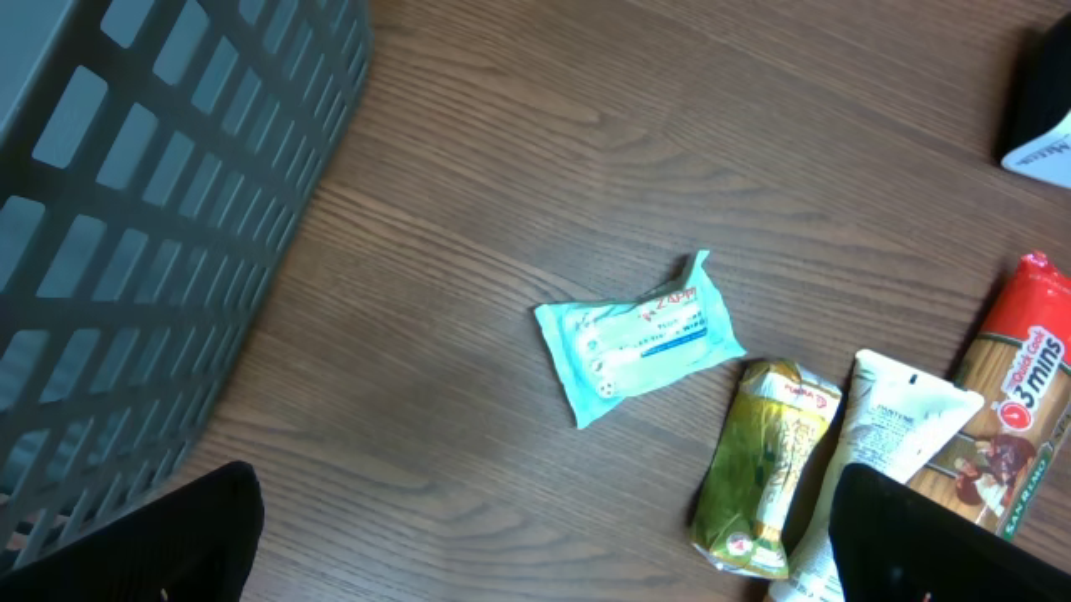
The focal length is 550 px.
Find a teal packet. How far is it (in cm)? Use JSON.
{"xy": [633, 345], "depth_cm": 35.0}
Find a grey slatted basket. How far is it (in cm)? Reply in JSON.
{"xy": [179, 99], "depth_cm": 17.6}
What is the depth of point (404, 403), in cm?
36.5
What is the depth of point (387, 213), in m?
0.371
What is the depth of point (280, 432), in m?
0.358
